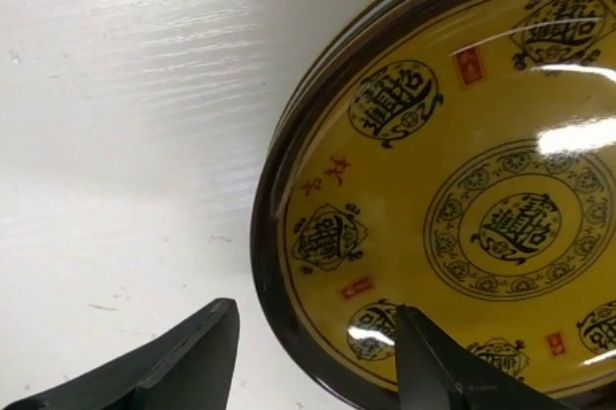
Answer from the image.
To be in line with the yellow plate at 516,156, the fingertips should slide 53 millimetres to the right.
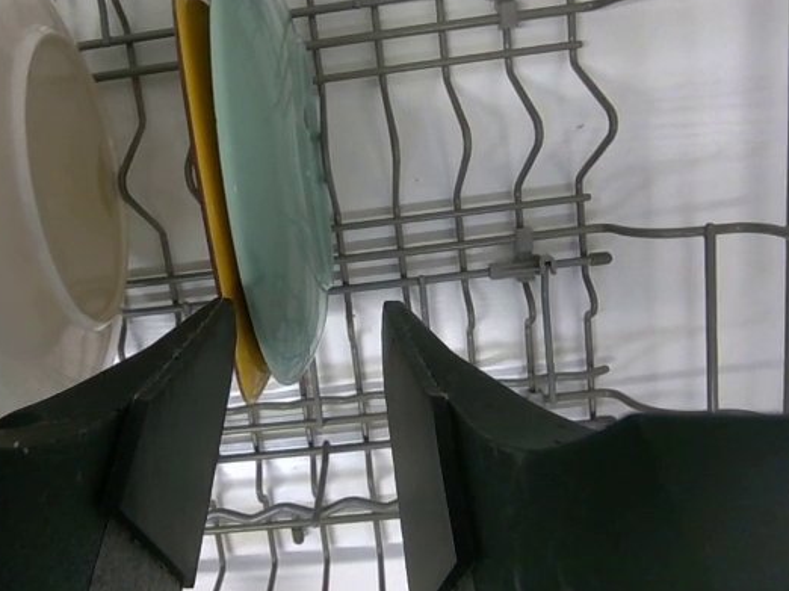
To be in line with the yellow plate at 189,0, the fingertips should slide 32 millimetres to the left.
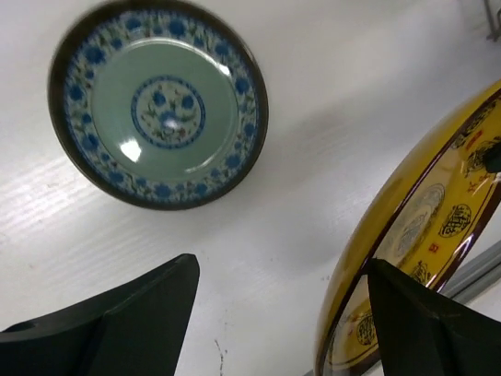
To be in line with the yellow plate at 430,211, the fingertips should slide 77 millimetres to the right.
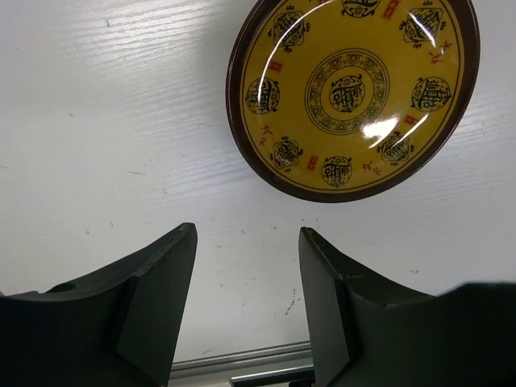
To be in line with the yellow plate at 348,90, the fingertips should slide 62 millimetres to the right.
